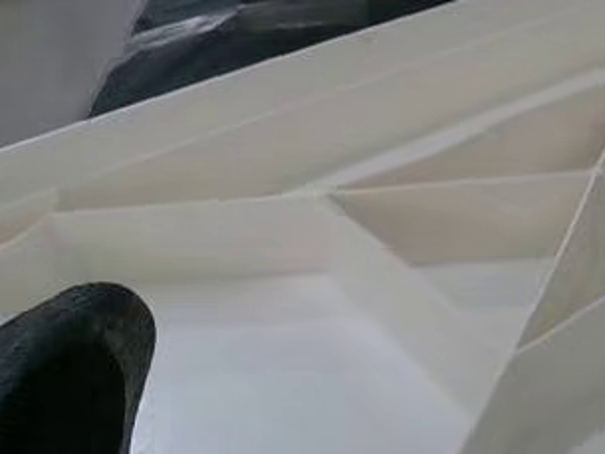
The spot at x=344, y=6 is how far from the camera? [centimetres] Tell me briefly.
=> Roughly 66.9 centimeters from the viewpoint.
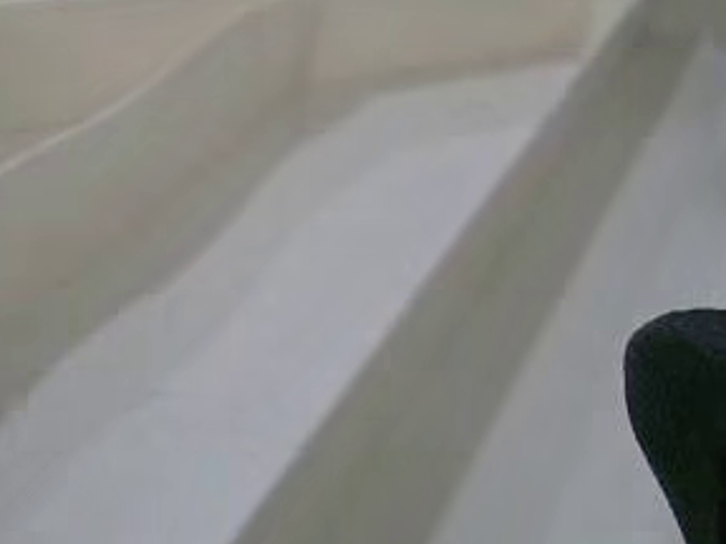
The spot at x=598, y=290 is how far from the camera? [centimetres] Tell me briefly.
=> Roughly 24.3 centimeters from the viewpoint.
